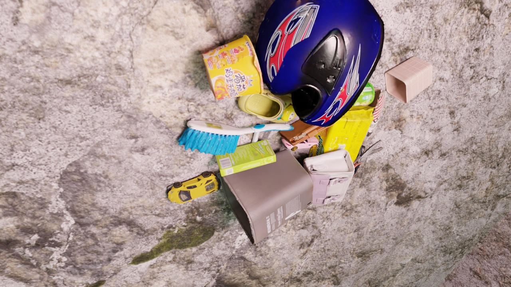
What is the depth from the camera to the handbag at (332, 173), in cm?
115.5
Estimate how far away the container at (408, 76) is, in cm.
113.0
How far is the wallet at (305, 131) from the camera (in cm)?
105.2
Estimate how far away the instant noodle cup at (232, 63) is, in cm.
83.0
